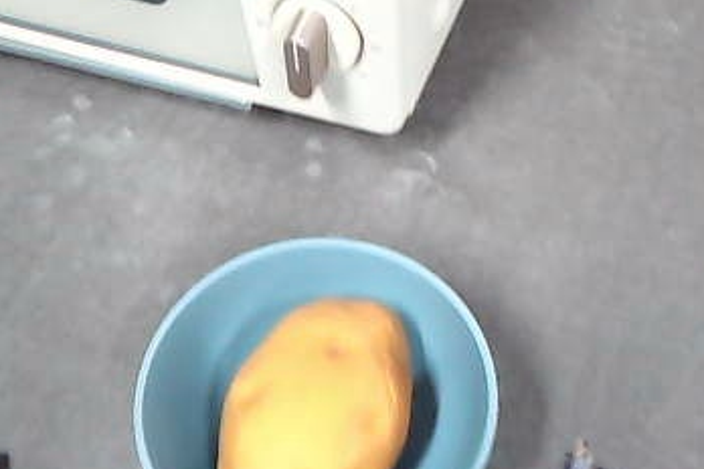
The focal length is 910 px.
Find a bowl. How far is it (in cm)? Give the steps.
Pixel: (183, 403)
Edge pixels: (134, 409), (496, 409)
Apparent span = 496 − 134 = 362 px
Physical span ≈ 11.9 cm
Distance from the camera = focal length × physical span ÷ apparent span = 910 × 11.9 ÷ 362 = 29.9 cm
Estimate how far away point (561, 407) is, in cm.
34.7
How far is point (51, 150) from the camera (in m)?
0.44
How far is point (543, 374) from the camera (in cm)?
35.4
